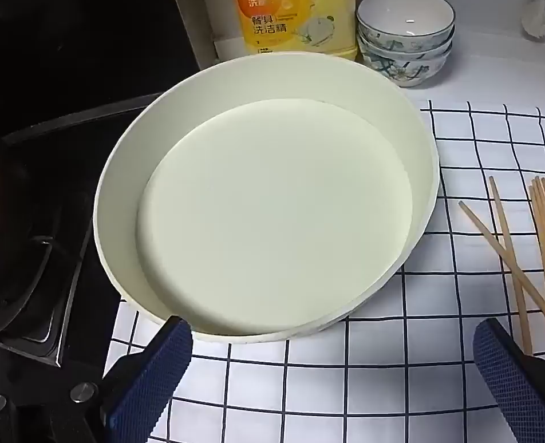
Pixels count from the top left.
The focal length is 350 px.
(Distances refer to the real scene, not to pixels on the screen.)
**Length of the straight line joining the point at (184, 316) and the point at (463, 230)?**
255 mm.

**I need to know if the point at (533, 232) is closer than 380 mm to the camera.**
Yes.

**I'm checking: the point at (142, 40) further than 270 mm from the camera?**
Yes.

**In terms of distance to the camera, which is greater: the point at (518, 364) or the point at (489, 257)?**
The point at (489, 257).

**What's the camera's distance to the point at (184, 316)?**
273 mm.

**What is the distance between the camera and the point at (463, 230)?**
286 mm.

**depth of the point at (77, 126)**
501 mm.

